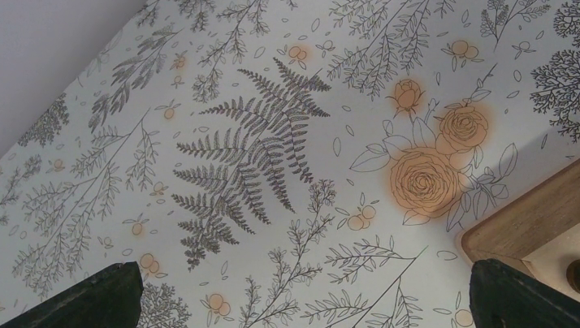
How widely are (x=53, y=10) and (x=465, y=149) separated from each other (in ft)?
1.009

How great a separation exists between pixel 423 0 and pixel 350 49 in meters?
0.058

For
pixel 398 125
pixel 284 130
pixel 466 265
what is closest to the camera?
pixel 466 265

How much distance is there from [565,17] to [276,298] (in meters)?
0.246

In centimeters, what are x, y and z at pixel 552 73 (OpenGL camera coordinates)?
(15.5, 5.3, -20.0)

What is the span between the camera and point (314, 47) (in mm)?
245

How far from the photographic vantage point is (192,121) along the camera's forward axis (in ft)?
0.856

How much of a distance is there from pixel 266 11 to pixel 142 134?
133 millimetres

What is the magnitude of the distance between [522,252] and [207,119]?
0.686 feet

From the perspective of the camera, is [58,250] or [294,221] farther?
[58,250]

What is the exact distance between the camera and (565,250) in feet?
0.537

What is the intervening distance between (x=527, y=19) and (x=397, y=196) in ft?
0.447

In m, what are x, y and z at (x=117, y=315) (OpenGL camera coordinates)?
(-0.041, -0.036, -0.085)

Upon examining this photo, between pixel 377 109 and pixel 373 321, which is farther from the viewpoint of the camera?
pixel 377 109

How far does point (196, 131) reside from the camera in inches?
10.19

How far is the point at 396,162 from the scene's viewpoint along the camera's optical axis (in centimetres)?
21.6

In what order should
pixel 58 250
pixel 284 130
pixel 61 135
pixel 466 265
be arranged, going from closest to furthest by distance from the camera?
pixel 466 265 < pixel 284 130 < pixel 58 250 < pixel 61 135

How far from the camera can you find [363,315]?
20.7 cm

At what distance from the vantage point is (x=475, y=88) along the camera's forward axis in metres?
0.211

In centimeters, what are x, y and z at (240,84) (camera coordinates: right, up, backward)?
(-3.6, 5.8, -25.5)

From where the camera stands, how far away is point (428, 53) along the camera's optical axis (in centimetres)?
22.2

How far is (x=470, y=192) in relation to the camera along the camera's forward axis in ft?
0.662
